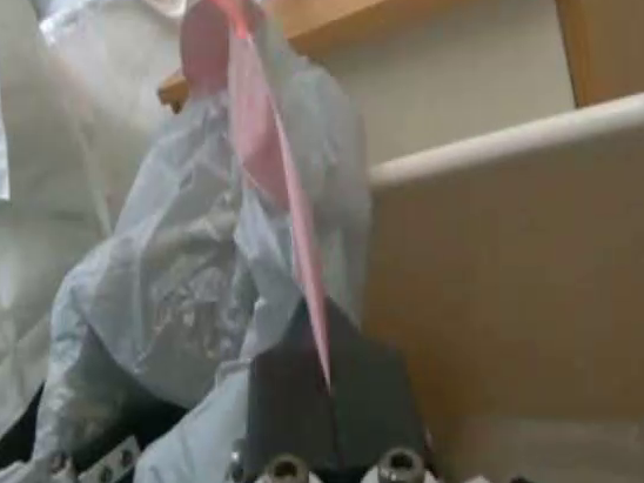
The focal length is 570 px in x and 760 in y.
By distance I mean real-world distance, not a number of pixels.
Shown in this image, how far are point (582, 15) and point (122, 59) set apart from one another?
0.463m

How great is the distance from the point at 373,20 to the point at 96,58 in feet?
1.166

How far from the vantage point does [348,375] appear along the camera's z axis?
12.5 cm

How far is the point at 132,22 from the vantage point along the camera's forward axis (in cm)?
61.8

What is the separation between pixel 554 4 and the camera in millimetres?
311

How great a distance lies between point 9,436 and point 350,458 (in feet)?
1.556

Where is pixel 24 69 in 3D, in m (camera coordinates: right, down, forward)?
(-0.196, -0.084, 0.361)

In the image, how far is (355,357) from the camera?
0.429ft

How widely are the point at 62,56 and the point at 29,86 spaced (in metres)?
0.217

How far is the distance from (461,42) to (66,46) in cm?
41.1

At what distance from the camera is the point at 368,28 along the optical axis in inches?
14.32

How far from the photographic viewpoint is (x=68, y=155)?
43.1cm

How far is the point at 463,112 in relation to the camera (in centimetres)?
37.2

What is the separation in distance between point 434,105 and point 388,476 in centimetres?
30.8

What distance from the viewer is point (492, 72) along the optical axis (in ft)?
1.142

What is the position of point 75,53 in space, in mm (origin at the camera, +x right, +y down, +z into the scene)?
(-254, -145, 573)

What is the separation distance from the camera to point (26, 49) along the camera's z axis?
361 millimetres

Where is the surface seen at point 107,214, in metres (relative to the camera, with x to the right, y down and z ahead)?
(-0.186, -0.017, 0.480)
